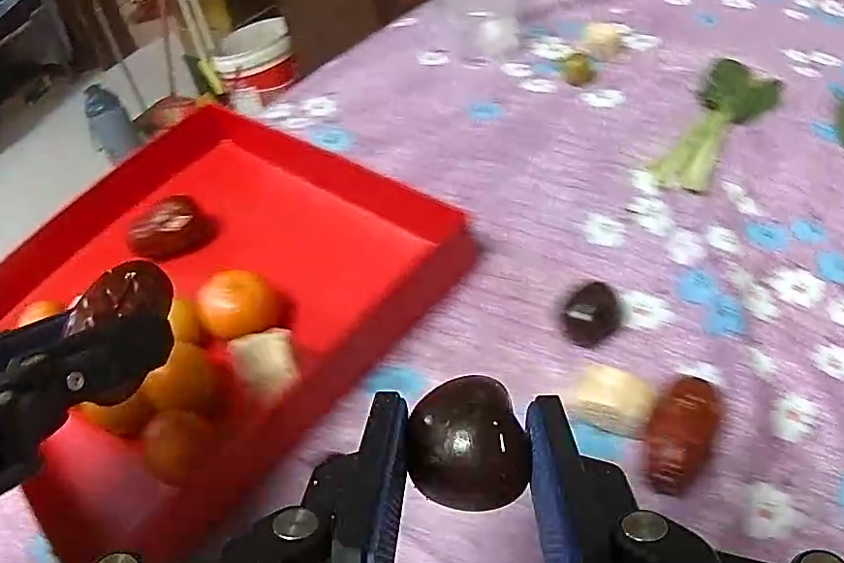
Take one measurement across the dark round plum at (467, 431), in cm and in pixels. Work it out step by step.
True size ≈ 2.8 cm
Edges: (465, 376), (471, 512)
Size in pixels = √((471 - 465)² + (512 - 376)²) = 136 px
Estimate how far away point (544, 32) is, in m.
0.476
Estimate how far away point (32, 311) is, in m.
0.271
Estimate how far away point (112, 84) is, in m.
2.798
